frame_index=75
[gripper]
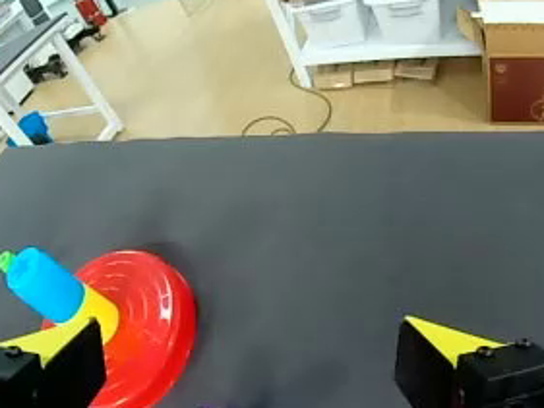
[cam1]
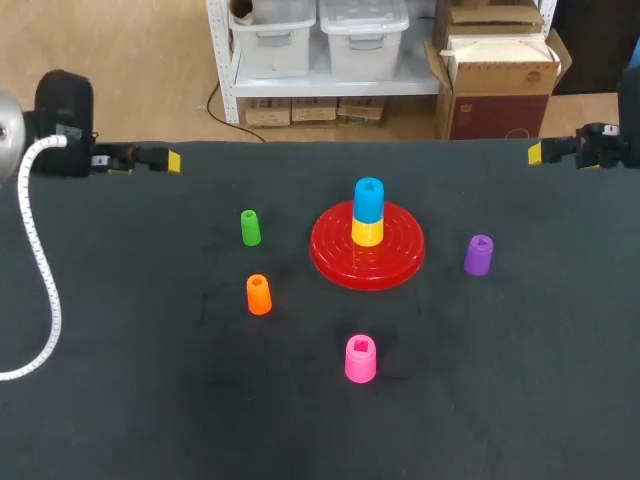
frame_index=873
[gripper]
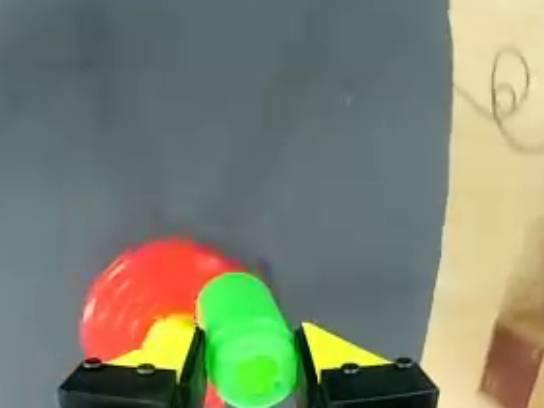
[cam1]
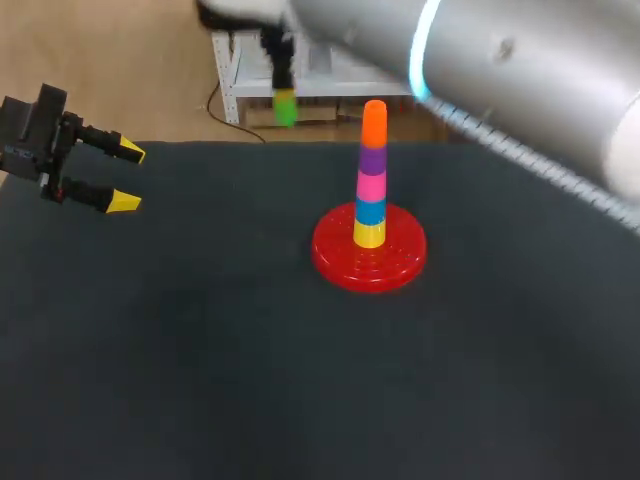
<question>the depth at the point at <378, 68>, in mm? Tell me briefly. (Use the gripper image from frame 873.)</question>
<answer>Its depth is about 367 mm.</answer>
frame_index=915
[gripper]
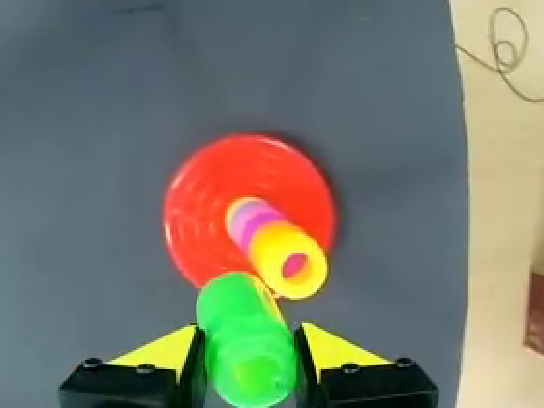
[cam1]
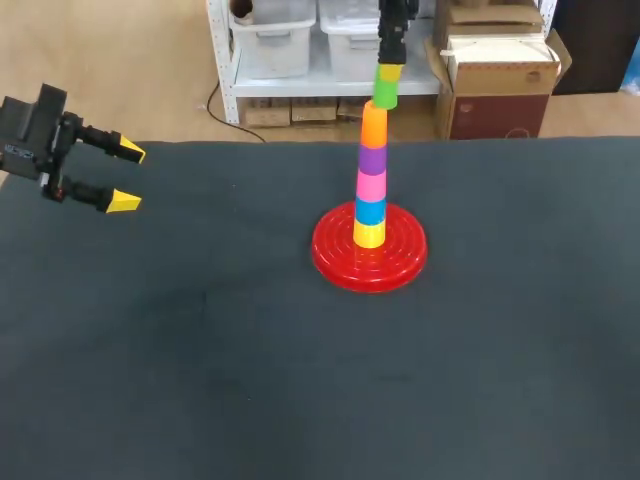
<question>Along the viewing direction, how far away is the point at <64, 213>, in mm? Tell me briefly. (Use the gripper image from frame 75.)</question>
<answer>Maybe 515 mm.</answer>
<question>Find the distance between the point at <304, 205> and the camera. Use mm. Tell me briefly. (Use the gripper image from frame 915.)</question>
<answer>That's 403 mm.</answer>
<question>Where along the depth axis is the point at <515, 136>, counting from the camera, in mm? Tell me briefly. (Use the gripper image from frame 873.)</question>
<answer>Roughly 1278 mm.</answer>
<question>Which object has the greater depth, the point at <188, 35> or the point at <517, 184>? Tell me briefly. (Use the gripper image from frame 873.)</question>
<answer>the point at <517, 184></answer>
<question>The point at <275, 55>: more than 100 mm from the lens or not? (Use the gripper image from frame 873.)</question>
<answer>yes</answer>
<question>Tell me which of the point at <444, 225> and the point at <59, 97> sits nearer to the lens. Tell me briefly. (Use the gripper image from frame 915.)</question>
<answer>The point at <59, 97>, it seems.</answer>
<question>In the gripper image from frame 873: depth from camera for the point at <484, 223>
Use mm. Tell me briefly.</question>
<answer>1290 mm.</answer>
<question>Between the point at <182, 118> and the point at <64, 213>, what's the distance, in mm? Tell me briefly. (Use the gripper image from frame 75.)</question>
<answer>It comes to 1657 mm.</answer>
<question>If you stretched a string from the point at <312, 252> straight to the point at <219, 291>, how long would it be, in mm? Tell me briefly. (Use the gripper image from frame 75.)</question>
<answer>It comes to 87 mm.</answer>
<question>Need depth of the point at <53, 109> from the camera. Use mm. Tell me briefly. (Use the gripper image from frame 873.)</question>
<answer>Close to 326 mm.</answer>
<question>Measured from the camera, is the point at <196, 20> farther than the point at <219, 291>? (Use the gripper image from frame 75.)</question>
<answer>yes</answer>
